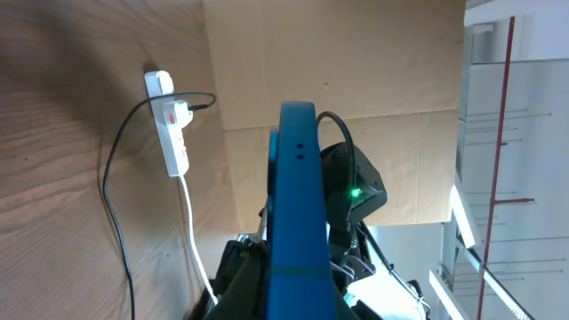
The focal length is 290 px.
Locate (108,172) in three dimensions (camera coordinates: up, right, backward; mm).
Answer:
(-17, -253, -406)

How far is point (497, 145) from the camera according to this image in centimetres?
289.3

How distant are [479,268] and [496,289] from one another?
39.7 centimetres

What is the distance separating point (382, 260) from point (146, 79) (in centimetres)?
49.1

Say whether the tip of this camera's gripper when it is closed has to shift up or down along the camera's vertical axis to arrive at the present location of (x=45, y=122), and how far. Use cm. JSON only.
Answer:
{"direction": "up", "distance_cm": 7.5}

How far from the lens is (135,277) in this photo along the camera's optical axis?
0.45m

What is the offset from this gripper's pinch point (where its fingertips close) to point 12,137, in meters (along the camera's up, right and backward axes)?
(0.056, -0.266, -0.184)

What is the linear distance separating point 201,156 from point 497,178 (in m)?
3.31

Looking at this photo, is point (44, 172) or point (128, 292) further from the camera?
point (128, 292)

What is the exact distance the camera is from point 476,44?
2.81m

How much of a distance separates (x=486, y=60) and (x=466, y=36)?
0.991 ft

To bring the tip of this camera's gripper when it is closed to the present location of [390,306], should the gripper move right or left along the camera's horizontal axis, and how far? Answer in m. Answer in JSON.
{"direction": "right", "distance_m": 0.128}

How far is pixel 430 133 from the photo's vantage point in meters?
0.92

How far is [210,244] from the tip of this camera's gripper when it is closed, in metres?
0.74

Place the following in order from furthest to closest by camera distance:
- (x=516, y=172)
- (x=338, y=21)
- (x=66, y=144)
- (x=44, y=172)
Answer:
(x=516, y=172) → (x=338, y=21) → (x=66, y=144) → (x=44, y=172)

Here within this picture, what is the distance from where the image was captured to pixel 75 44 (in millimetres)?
366

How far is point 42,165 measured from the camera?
1.008 ft

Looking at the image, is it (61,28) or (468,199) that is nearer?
(61,28)

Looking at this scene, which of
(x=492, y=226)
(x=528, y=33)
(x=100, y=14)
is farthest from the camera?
(x=492, y=226)

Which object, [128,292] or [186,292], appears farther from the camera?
[186,292]

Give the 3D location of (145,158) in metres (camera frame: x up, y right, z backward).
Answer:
(0.002, -0.248, -0.505)

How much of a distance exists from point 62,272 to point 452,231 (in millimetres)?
3991

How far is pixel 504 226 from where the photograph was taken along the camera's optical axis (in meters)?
3.15

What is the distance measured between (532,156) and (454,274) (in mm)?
1679

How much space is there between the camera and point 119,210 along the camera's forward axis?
425 millimetres

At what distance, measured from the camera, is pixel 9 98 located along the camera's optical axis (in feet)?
0.92

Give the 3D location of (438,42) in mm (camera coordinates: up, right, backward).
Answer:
(340, 439, -827)
